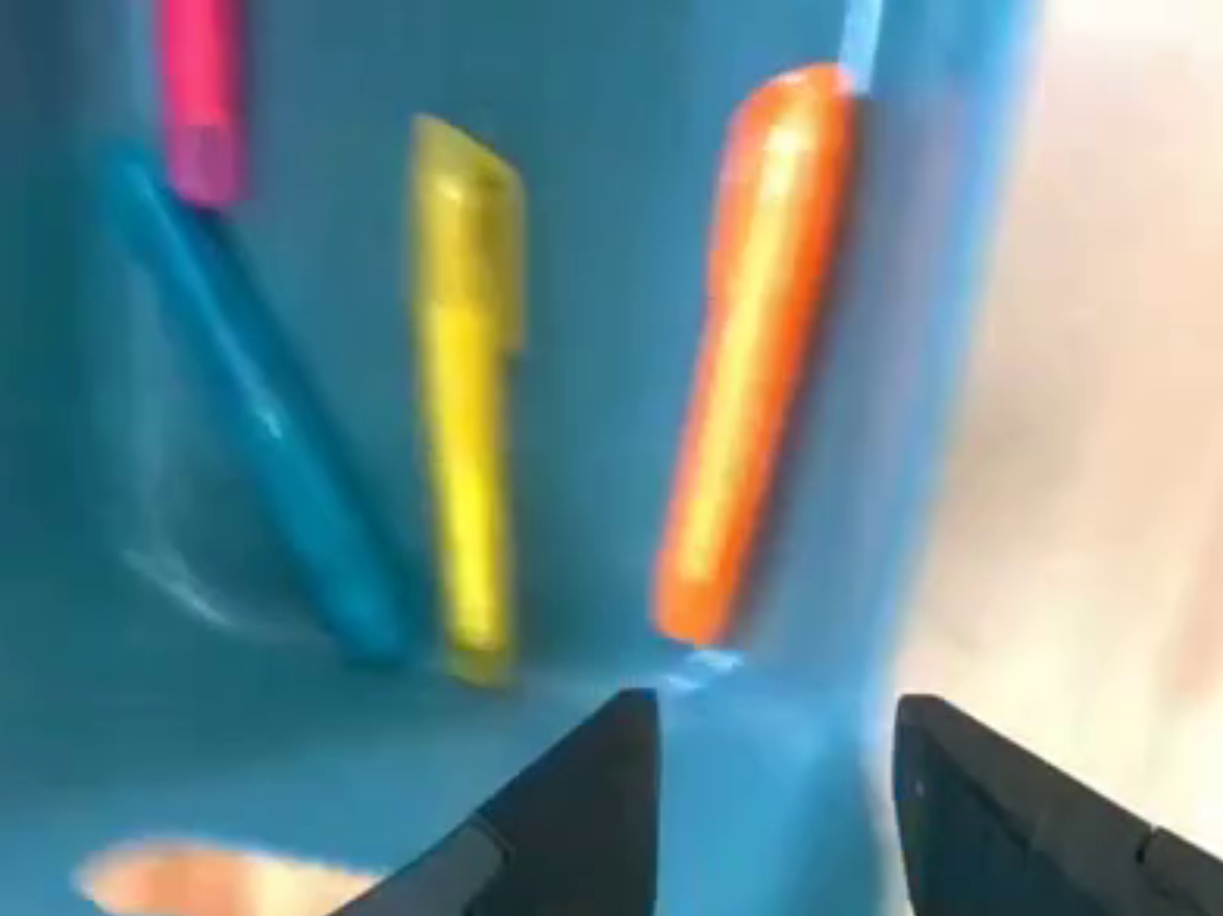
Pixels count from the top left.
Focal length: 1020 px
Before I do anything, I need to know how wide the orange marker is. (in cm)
1.5 centimetres
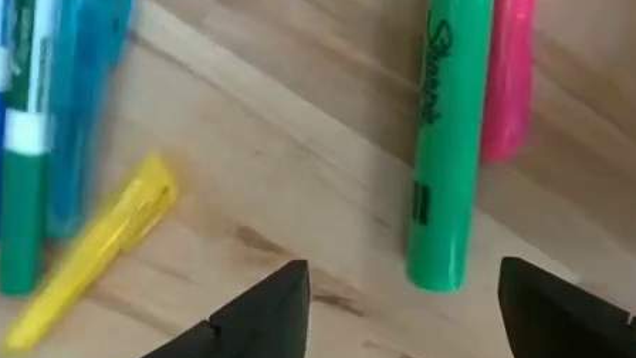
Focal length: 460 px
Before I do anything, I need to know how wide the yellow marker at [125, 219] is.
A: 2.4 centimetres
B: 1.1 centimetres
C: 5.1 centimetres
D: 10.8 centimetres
B
